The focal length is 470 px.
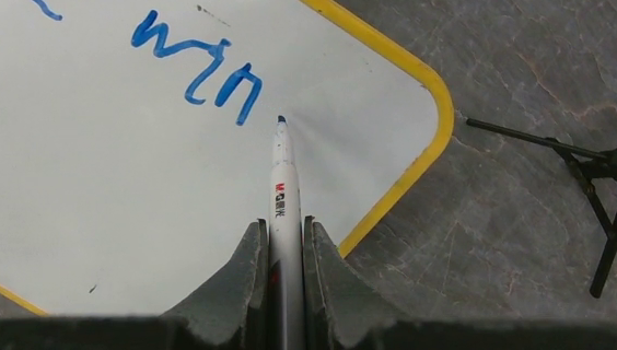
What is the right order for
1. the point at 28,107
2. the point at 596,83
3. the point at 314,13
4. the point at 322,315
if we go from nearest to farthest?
the point at 322,315
the point at 314,13
the point at 28,107
the point at 596,83

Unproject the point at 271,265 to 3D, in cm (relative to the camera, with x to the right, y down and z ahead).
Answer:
(-0.9, 2.3, 12.1)

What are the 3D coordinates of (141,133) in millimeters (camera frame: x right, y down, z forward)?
(-78, -19, 219)

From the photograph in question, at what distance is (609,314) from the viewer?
0.414 m

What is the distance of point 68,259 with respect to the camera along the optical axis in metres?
0.277

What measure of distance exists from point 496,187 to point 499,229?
35 millimetres

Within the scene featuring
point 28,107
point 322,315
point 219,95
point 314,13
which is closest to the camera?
point 322,315

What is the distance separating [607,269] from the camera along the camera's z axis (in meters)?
0.393

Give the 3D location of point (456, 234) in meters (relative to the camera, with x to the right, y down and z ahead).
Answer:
(0.122, 0.049, 0.393)

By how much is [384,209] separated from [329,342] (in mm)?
148

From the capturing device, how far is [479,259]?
0.395 m

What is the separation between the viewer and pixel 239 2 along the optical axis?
7.06 inches

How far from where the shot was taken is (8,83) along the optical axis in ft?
0.724

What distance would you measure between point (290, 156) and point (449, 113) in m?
0.064

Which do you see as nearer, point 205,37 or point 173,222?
point 205,37

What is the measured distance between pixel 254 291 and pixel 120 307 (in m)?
0.233

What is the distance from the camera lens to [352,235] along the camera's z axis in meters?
0.220

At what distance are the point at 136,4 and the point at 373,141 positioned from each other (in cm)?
11.0

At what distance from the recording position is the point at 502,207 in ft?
1.314

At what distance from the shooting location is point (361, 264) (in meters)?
0.378

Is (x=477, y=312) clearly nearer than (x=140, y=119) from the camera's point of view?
No

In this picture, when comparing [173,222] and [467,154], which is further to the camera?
[467,154]

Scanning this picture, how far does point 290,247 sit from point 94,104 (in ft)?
0.461
